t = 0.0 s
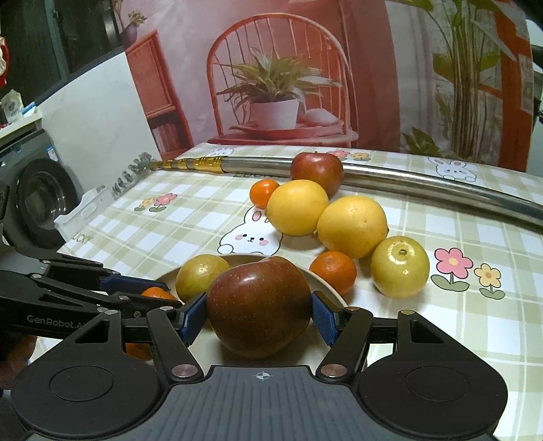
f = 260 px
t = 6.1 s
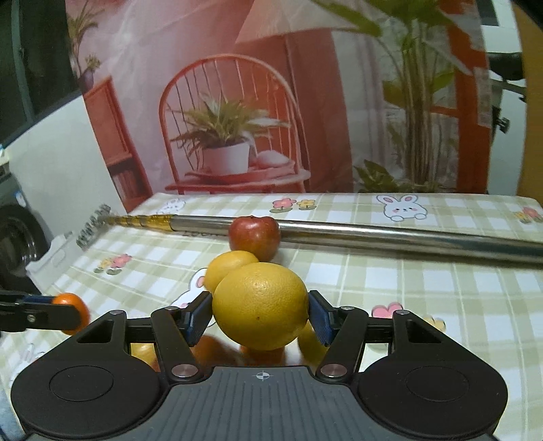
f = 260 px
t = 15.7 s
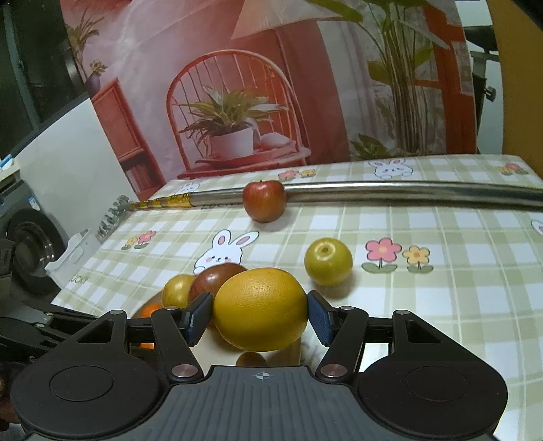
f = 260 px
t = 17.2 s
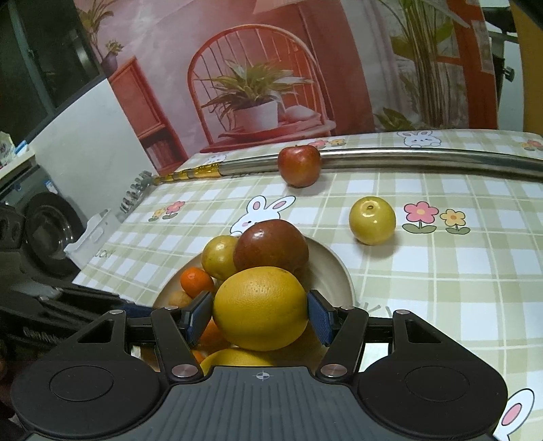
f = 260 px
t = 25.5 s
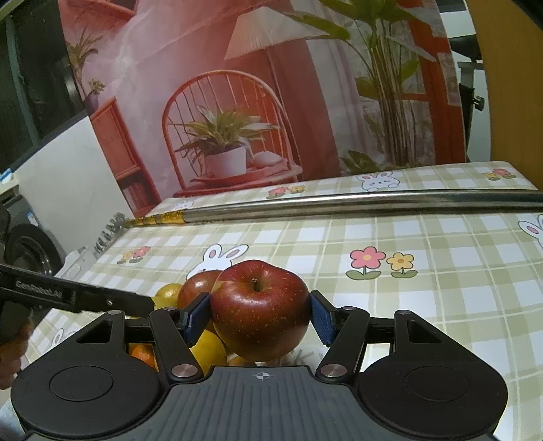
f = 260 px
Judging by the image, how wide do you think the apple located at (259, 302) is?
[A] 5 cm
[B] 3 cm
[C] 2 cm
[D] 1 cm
[A]
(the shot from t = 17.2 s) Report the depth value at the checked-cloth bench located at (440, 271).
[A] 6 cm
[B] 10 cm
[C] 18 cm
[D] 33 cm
[C]
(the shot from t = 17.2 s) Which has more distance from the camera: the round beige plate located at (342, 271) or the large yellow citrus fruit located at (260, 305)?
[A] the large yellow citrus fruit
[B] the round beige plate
[B]
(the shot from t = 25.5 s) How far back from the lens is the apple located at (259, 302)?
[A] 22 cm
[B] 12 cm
[B]
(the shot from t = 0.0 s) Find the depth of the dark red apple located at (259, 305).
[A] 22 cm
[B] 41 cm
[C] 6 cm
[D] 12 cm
[D]
